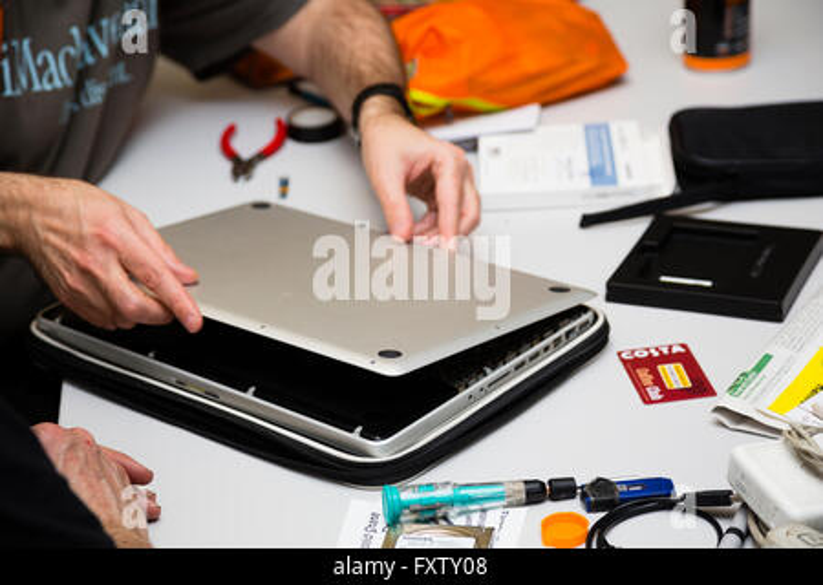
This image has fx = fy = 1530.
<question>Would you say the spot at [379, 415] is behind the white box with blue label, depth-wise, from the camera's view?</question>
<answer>no</answer>
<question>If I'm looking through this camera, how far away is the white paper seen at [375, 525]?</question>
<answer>1065 mm</answer>
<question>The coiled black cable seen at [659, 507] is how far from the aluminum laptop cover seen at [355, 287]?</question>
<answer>299 mm</answer>
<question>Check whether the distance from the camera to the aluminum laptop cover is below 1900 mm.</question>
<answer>yes</answer>
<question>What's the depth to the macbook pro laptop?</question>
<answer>1131 mm</answer>
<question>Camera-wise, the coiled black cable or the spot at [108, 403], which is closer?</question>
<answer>the coiled black cable</answer>
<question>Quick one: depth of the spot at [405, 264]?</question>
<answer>1253 mm</answer>
